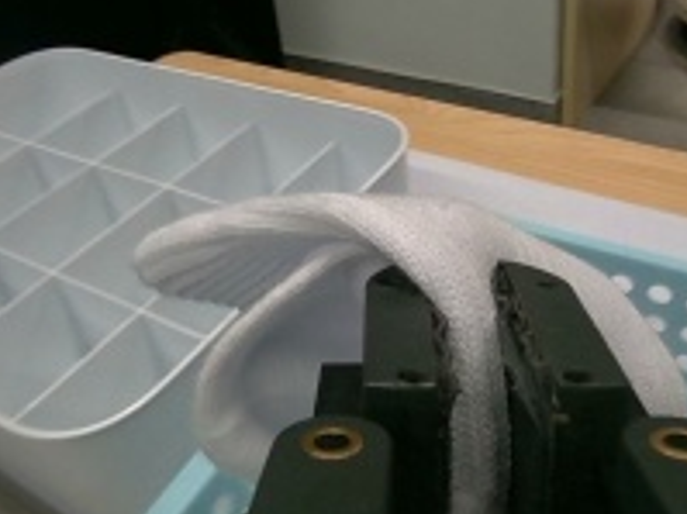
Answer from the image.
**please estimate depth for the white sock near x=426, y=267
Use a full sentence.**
From the viewpoint of this photo, the white sock near x=426, y=267 is 100 millimeters away.

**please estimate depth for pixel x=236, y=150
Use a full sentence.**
From the viewpoint of this photo, pixel x=236, y=150 is 453 millimeters away.

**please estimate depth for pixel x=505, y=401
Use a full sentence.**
From the viewpoint of this photo, pixel x=505, y=401 is 92 millimeters away.

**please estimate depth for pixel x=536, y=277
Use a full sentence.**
From the viewpoint of this photo, pixel x=536, y=277 is 101 millimeters away.

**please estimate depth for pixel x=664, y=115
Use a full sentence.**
From the viewpoint of this photo, pixel x=664, y=115 is 1597 millimeters away.

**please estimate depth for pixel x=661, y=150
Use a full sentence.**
From the viewpoint of this photo, pixel x=661, y=150 is 506 millimeters away.

